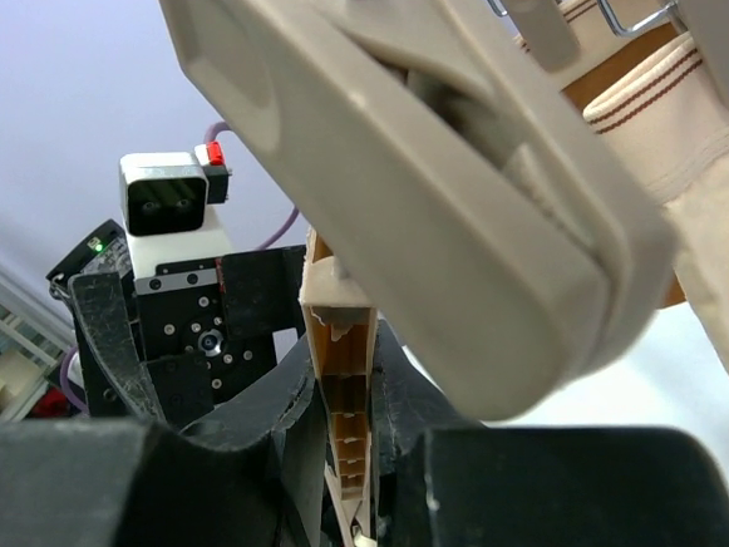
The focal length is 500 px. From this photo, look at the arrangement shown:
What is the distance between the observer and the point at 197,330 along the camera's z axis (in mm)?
283

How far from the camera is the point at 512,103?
6.0 cm

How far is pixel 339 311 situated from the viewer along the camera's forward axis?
0.331 feet

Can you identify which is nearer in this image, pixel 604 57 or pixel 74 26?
pixel 604 57

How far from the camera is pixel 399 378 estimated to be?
97 mm

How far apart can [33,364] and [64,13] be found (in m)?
2.49

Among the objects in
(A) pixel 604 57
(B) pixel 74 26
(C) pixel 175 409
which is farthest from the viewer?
(B) pixel 74 26

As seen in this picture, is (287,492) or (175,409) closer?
(287,492)

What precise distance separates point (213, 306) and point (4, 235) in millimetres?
581

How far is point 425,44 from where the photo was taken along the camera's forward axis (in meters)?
0.06

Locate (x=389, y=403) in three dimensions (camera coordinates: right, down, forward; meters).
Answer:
(0.004, 0.022, 0.086)

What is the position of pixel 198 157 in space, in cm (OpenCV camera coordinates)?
(-9.3, -6.5, 27.8)

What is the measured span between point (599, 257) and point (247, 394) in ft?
0.21

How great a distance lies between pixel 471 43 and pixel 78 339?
0.24m

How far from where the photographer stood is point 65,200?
0.68 metres

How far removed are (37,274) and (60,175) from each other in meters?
0.16

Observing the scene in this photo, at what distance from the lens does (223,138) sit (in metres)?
0.66

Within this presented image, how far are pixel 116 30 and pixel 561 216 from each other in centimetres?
68.7

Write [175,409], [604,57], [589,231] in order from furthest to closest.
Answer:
[175,409], [604,57], [589,231]

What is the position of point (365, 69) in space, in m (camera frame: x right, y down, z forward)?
(0.000, -0.026, 0.064)

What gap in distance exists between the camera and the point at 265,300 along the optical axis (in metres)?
0.29

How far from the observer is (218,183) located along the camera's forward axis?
0.28m

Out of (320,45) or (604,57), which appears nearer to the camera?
(320,45)
